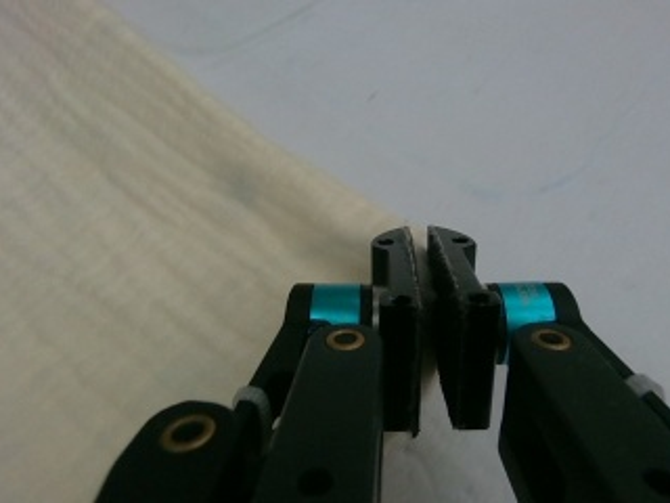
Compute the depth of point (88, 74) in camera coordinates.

0.182 meters

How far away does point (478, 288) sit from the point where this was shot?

0.079 meters

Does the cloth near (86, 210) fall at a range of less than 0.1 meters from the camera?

nope

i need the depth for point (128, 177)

0.155 meters

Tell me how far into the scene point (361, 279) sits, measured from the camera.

0.117 meters

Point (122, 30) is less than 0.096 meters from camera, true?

nope

